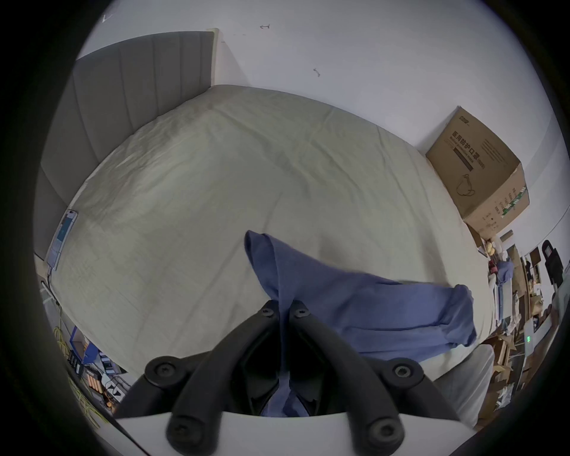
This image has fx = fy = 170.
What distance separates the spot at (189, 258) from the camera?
218 millimetres
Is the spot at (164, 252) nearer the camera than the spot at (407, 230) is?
yes
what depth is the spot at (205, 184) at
291 millimetres
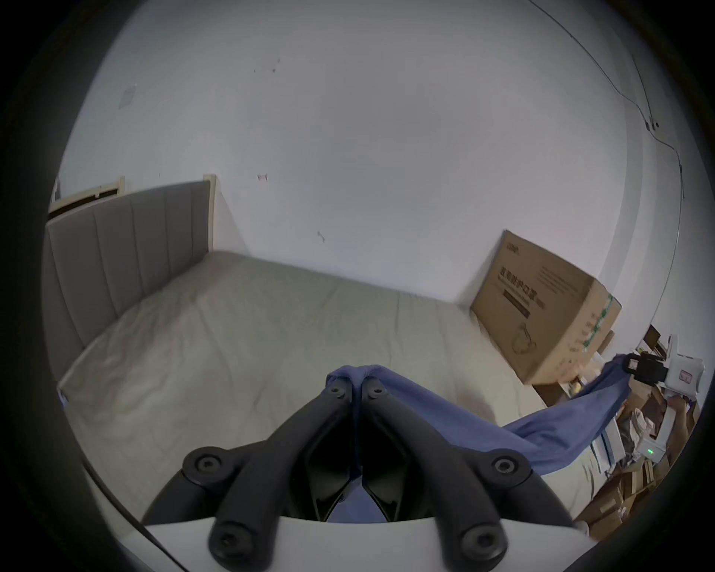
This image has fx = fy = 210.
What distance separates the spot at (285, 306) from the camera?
704 millimetres
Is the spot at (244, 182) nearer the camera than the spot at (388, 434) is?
no
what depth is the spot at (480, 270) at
1051 millimetres
